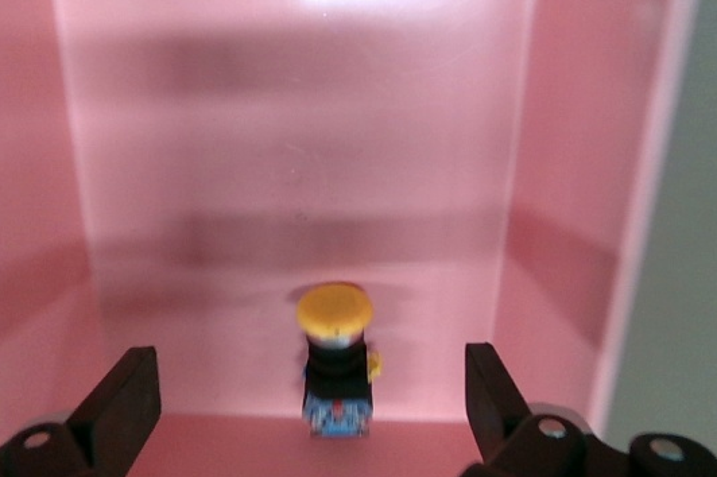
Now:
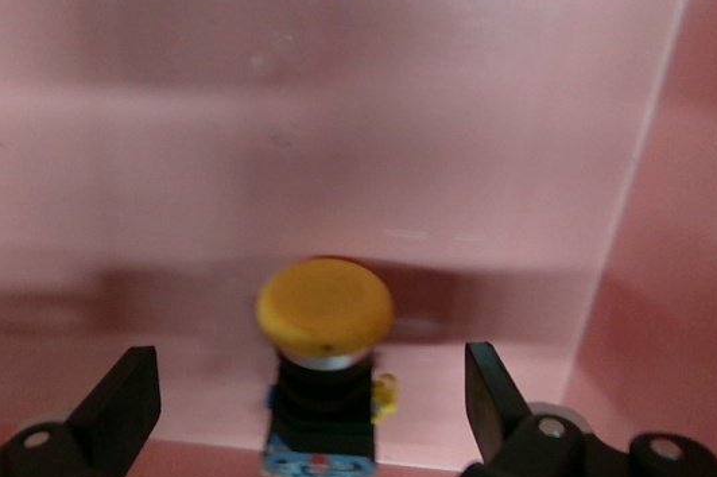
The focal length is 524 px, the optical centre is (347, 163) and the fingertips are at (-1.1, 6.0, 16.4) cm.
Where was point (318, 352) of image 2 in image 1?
[331, 338]
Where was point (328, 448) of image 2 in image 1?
[343, 395]
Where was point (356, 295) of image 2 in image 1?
[352, 302]
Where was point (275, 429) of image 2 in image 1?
[312, 387]
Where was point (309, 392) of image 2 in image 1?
[327, 363]
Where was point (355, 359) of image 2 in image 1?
[353, 340]
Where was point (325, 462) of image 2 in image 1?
[341, 408]
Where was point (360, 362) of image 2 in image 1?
[357, 342]
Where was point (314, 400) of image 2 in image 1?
[333, 367]
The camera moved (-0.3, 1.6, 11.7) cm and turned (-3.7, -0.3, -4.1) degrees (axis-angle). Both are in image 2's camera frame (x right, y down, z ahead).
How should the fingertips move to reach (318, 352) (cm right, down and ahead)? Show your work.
Same point in image 1: (331, 338)
Lens distortion: small
With the camera's turn undone = (331, 338) rotated by (3.7, 0.3, 4.1) degrees = (323, 300)
Parallax in y = 300 − 352 = -52 px
Pixels from centre = 300 − 163 = 137 px
Depth = (focal length × move down − pixels from centre × move ahead) ÷ parallax = (524 × 1.6 − 137 × 11.7) ÷ (-52) = (838.4 − 1602.9) ÷ (-52) = -764.5 ÷ (-52) = 14.7 cm
Right of the camera = (x − centre x) × depth ÷ focal length = (318 − 347) × 14.7 ÷ 524 = -0.8 cm
Down from the camera = (y − centre y) × depth ÷ focal length = (352 − 163) × 14.7 ÷ 524 = 5.3 cm
From the fingertips = (right, down, depth) − fingertips = (-0.8, 5.3, 14.7) − (-1.1, 6.0, 16.4) = (0.3, -0.7, -1.7) cm
Between the fingers? yes
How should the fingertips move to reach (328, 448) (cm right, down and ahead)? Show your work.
Same point in image 1: (343, 395)
Lens distortion: small
With the camera's turn undone = (343, 395) rotated by (3.7, 0.3, 4.1) degrees = (331, 355)
Parallax in y = 355 − 448 = -93 px
Pixels from centre = 355 − 163 = 192 px
Depth = (focal length × move down − pixels from centre × move ahead) ÷ parallax = (524 × 1.6 − 192 × 11.7) ÷ (-93) = (838.4 − 2246.4) ÷ (-93) = -1408 ÷ (-93) = 15.1 cm
Right of the camera = (x − centre x) × depth ÷ focal length = (328 − 347) × 15.1 ÷ 524 = -0.5 cm
Down from the camera = (y − centre y) × depth ÷ focal length = (448 − 163) × 15.1 ÷ 524 = 8.2 cm
From the fingertips = (right, down, depth) − fingertips = (-0.5, 8.2, 15.1) − (-1.1, 6.0, 16.4) = (0.6, 2.2, -1.3) cm
Between the fingers? no
